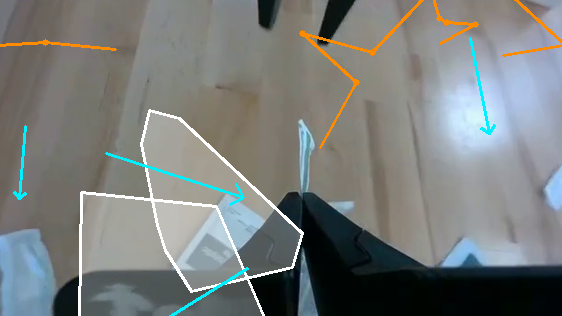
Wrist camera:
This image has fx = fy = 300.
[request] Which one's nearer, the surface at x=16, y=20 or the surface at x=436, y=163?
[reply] the surface at x=16, y=20
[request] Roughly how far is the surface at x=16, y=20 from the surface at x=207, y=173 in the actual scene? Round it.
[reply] 16 centimetres
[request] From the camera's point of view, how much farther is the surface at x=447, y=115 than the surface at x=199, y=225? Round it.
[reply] 9 centimetres
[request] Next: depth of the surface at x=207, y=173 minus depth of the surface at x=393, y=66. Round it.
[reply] -8 centimetres
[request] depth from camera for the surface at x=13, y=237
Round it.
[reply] 15 centimetres
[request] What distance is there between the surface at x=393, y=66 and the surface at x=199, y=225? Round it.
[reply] 22 centimetres
